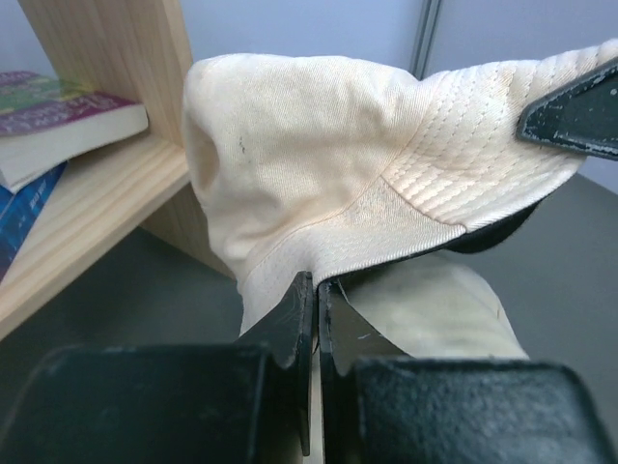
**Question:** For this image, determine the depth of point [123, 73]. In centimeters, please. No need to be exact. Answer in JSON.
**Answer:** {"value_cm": 34}

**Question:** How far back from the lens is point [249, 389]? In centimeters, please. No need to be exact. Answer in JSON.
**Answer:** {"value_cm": 3}

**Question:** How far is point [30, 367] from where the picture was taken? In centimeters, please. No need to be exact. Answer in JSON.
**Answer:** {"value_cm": 44}

